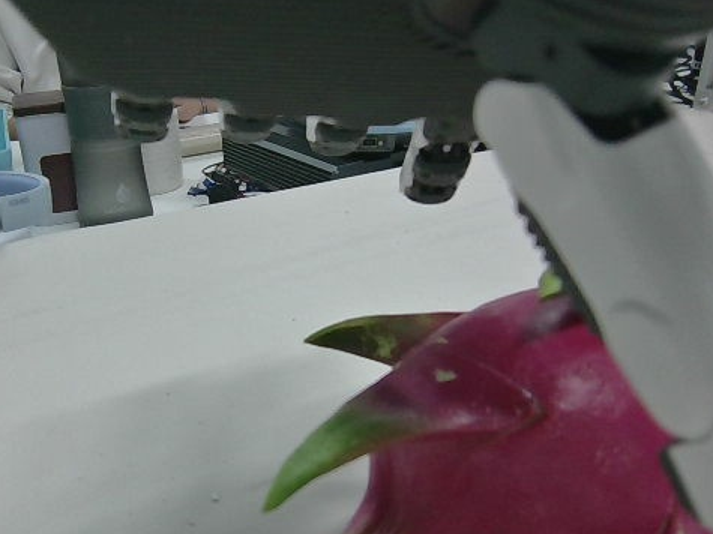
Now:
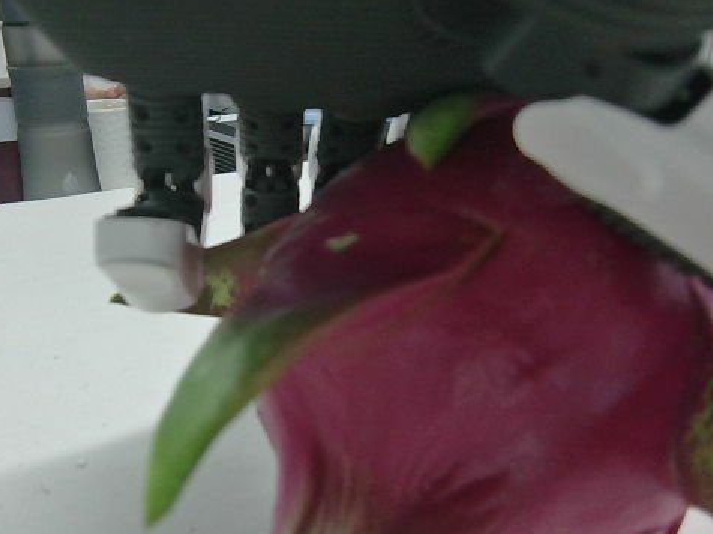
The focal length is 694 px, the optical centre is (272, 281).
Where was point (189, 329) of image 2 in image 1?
[278, 364]
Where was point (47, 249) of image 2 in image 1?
[131, 279]
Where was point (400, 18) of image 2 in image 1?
on the gripper
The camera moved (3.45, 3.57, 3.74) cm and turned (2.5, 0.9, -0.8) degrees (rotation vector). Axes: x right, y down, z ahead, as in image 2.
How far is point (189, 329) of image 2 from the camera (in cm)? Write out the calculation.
In image 1: (278, 364)
Lens distortion: small
With the camera's turn undone = (278, 364) rotated by (-2.5, -0.9, 0.8) degrees = (266, 395)
Disparity in x = 266 - 189 = 77 px
Pixels from centre = 266 - 272 = -6 px
Depth = (focal length * move right - pixels from centre * move ahead) / disparity = (694 * 3.45 - (-6) * 3.74) / 77 = (2394.3 - (-22.44)) / 77 = 2416.74 / 77 = 31.4 cm
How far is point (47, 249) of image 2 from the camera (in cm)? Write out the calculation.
In image 1: (131, 279)
Lens distortion: small
With the camera's turn undone = (131, 279) rotated by (-2.5, -0.9, 0.8) degrees = (119, 307)
Disparity in x = 119 - 47 = 72 px
Pixels from centre = 119 - 272 = -153 px
Depth = (focal length * move right - pixels from centre * move ahead) / disparity = (694 * 3.45 - (-153) * 3.74) / 72 = (2394.3 - (-572.22)) / 72 = 2966.52 / 72 = 41.2 cm
